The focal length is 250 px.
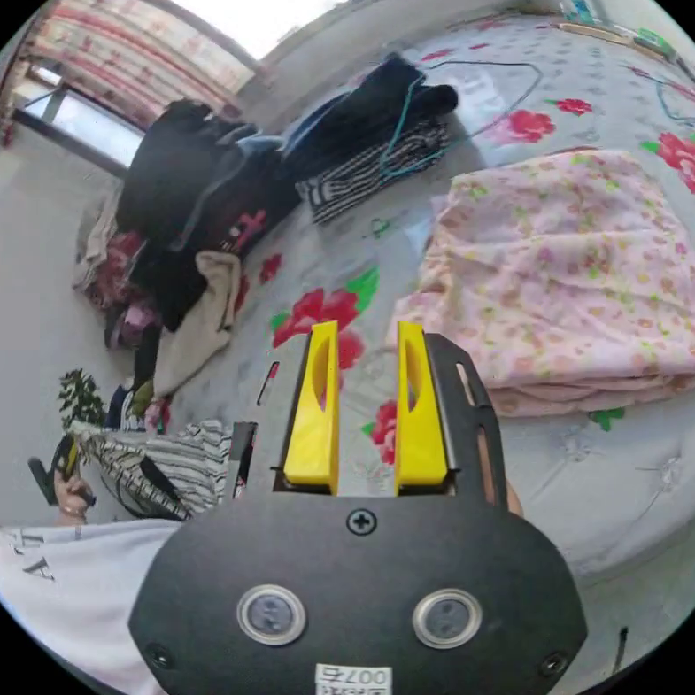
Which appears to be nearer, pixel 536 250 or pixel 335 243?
pixel 536 250

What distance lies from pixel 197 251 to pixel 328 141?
0.500 metres

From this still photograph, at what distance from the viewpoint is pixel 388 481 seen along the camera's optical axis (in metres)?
0.270

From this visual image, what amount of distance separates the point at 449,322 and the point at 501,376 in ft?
0.242

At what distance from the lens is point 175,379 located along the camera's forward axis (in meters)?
0.732

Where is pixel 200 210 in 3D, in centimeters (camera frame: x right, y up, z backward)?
(-38.7, 34.9, -51.8)

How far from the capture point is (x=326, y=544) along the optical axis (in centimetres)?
4.3

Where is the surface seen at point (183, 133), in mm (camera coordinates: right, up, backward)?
(-376, 471, -351)

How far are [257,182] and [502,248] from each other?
592 millimetres

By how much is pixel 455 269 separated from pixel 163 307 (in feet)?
3.194

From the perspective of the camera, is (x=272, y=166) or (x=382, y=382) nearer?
(x=382, y=382)

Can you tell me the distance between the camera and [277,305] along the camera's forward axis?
0.511m

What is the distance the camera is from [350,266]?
415mm

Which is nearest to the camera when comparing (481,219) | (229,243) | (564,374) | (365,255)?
(564,374)

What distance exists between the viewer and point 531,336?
0.199 meters

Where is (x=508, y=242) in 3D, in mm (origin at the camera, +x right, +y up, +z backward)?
(187, 119, -234)

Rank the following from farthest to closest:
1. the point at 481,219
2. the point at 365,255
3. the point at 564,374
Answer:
1. the point at 365,255
2. the point at 481,219
3. the point at 564,374

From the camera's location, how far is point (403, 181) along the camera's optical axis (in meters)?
0.401

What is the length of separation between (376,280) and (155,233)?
624 millimetres

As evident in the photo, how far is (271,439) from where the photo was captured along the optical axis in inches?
2.75

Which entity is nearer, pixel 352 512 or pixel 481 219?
pixel 352 512

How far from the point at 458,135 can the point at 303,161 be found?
0.324 meters

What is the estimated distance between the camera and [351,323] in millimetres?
372
